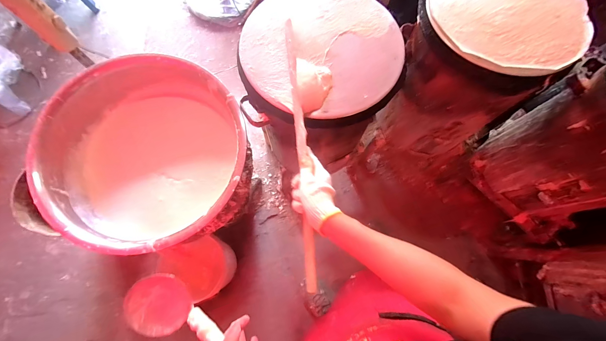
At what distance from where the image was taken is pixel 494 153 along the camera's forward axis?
99.7 cm

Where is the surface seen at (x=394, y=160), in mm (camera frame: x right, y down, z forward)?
(489, -51, 1397)

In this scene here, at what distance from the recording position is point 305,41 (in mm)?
599

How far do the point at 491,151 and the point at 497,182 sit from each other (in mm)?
117

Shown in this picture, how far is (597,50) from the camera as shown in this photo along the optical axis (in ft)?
3.269

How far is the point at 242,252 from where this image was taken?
1223 millimetres

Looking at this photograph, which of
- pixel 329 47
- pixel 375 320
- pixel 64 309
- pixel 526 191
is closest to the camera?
pixel 375 320

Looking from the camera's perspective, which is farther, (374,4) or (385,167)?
(385,167)

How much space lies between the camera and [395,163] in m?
1.394

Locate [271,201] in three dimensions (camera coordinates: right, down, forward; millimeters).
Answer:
(-159, 153, 1307)

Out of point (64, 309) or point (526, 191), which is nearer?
point (526, 191)

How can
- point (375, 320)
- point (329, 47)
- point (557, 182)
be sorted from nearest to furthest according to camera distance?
point (375, 320) < point (329, 47) < point (557, 182)

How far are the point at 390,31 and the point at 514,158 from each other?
0.681 meters

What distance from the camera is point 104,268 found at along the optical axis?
1208 millimetres

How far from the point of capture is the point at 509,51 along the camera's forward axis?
1.958 feet

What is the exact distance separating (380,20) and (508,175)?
0.758 meters

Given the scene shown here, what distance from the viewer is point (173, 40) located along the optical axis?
5.287 feet

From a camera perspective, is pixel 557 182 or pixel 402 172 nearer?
pixel 557 182

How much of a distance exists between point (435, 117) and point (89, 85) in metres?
1.010

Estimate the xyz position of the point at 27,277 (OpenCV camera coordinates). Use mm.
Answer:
(-1231, 479, 1169)

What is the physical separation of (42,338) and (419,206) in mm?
1810

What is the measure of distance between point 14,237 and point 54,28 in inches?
42.56

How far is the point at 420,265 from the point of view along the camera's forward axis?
353mm
